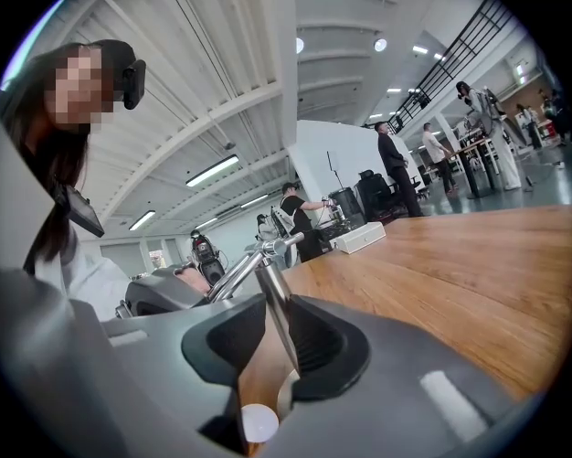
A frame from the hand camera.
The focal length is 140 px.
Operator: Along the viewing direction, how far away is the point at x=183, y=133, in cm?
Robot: 145.5 cm.
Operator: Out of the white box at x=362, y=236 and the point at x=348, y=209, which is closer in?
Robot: The white box at x=362, y=236.
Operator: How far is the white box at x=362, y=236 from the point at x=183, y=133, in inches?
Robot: 98.2 in.
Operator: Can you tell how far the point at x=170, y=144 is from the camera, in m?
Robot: 1.472 m.
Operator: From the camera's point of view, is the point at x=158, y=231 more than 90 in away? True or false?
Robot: True.
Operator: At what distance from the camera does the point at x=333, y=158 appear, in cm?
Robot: 256.1 cm.
